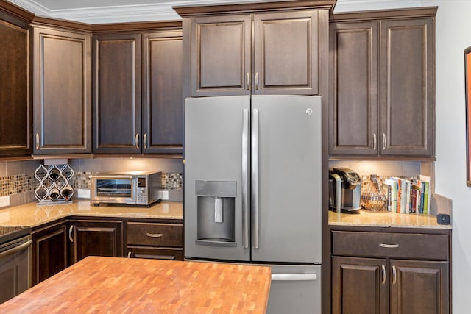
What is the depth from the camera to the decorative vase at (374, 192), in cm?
277.7
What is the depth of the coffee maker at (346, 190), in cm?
268.6
